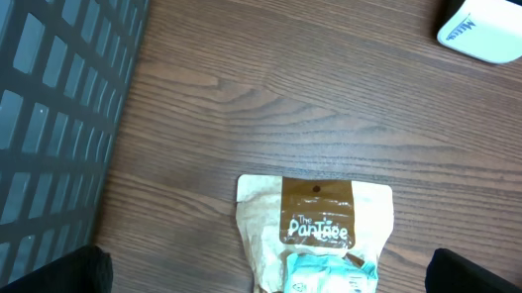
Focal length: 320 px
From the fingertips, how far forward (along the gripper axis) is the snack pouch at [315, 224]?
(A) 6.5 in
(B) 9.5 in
A
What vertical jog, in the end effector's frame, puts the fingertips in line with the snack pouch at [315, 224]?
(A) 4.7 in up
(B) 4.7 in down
B
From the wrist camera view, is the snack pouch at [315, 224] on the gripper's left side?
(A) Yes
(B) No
B
